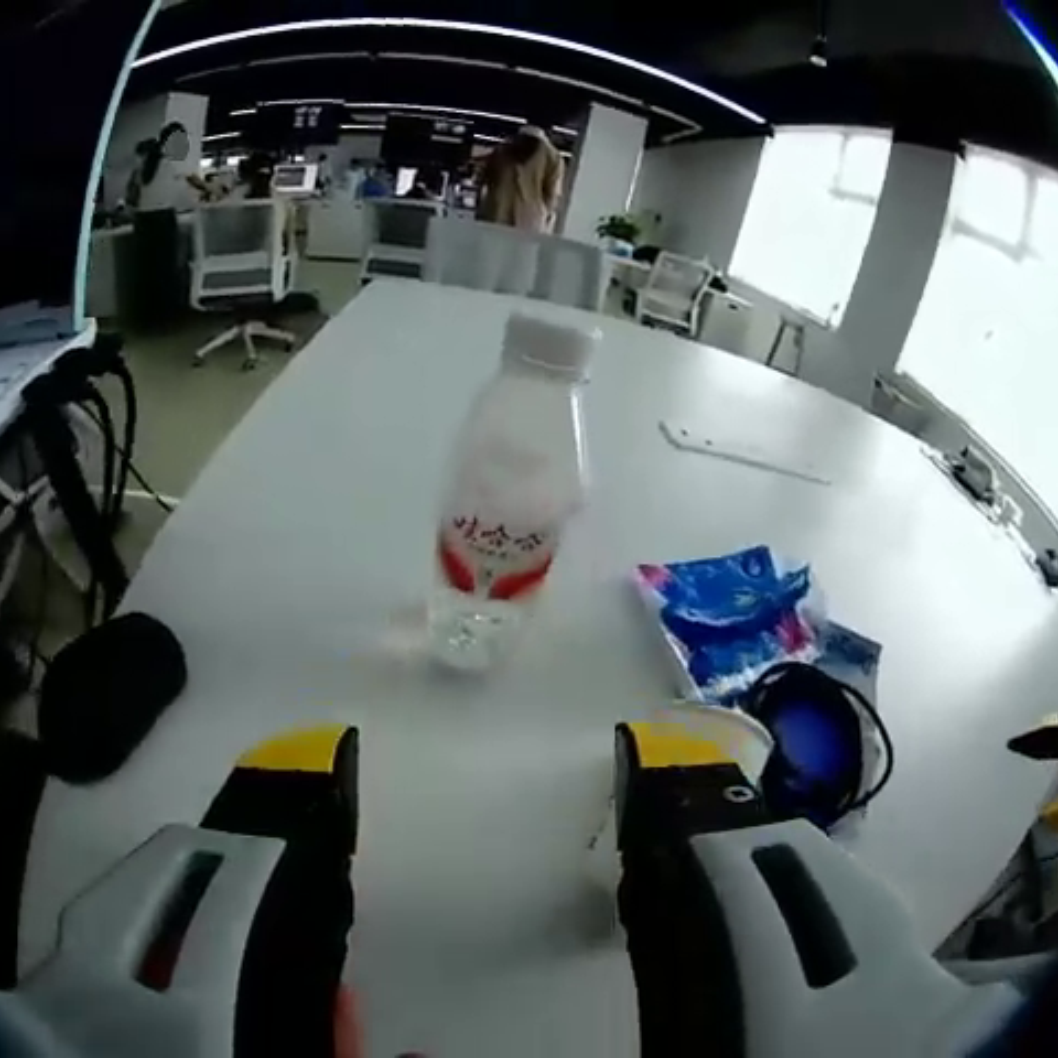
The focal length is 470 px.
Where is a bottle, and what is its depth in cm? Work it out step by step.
Pixel: (521, 450)
Endpoints: (447, 482), (577, 509)
Size in the image = √((577 − 447)² + (509 − 482)²) = 133 px
Actual size ≈ 4.8 cm
Distance = focal length × actual size / size in the image = 470 × 4.8 / 133 = 17.0 cm
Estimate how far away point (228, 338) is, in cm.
212.3
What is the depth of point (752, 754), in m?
0.146
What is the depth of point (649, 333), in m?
0.906
